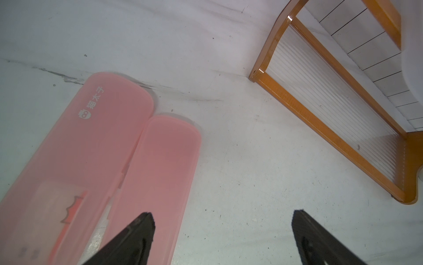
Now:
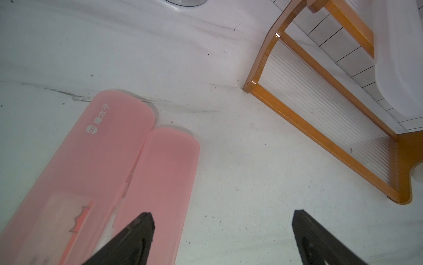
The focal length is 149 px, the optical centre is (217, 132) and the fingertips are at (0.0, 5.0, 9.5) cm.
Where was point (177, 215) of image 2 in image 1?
[176, 209]
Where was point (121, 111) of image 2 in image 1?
[117, 95]
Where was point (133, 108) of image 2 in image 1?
[130, 93]
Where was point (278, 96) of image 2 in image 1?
[286, 87]
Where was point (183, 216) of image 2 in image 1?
[182, 210]
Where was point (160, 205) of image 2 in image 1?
[158, 198]
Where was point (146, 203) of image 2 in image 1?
[144, 196]
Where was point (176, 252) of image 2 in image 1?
[174, 246]
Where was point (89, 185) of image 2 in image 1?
[82, 174]
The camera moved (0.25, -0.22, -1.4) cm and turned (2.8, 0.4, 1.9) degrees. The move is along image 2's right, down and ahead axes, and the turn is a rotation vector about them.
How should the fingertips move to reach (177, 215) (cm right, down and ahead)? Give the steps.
In image 1: (176, 209)
Lens distortion: small
Without the rotation = (176, 209) rotated by (-2.8, -0.4, -1.9) degrees = (177, 220)
Shift in y = 220 - 215 = 5 px, too small to triangulate
Estimated depth ≈ 18.9 cm
Right of the camera ≈ -5.1 cm
Down from the camera ≈ 9.8 cm
From the fingertips = (right, down, depth) - fingertips = (-5.1, 9.8, 18.9) - (0.0, 5.0, 9.5) = (-5.1, 4.8, 9.4) cm
Is that point where the fingertips would close? no
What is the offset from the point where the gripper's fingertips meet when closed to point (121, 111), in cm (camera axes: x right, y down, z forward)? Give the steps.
In image 1: (117, 95)
Lens distortion: small
Without the rotation = (117, 95) rotated by (-2.8, -0.4, -1.9) degrees = (115, 106)
Shift in x = 115 - 121 = -6 px, too small to triangulate
Estimated depth ≈ 18.9 cm
Right of the camera = (x - centre x) · depth / focal length = (121 - 217) · 18.9 / 149 = -12.2 cm
Down from the camera = (y - centre y) · depth / focal length = (111 - 132) · 18.9 / 149 = -2.7 cm
From the fingertips = (right, down, depth) - fingertips = (-12.2, -2.7, 18.9) - (0.0, 5.0, 9.5) = (-12.2, -7.7, 9.4) cm
Is that point where the fingertips would close? no
